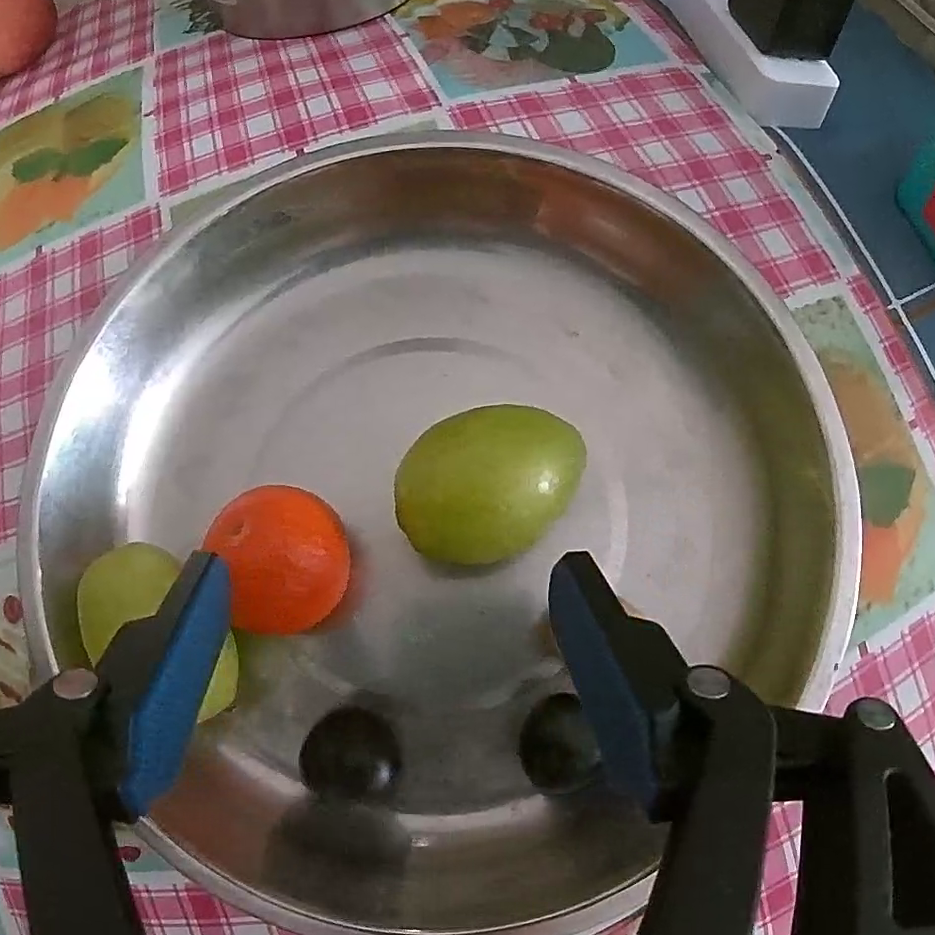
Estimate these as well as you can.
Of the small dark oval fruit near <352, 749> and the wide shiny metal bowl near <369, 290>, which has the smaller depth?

Going with the small dark oval fruit.

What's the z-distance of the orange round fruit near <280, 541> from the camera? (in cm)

That's 14.4 cm.

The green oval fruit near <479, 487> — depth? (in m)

The green oval fruit near <479, 487> sits about 0.143 m away.

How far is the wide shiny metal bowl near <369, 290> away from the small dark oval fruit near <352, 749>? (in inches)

Approximately 5.6 in.

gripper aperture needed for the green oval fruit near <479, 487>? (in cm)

Around 4.7 cm across.

